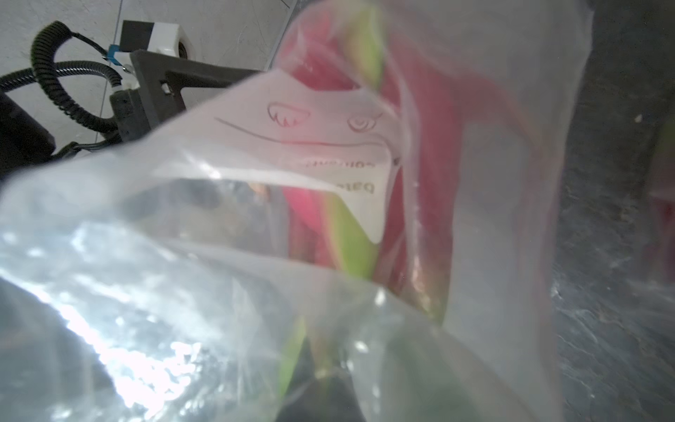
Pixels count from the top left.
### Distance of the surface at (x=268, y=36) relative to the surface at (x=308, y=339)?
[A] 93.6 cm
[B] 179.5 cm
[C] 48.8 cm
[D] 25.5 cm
C

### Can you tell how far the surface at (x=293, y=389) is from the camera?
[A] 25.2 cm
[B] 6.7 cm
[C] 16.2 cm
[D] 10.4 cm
B

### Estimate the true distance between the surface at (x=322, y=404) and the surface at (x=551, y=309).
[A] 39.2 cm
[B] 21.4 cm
B

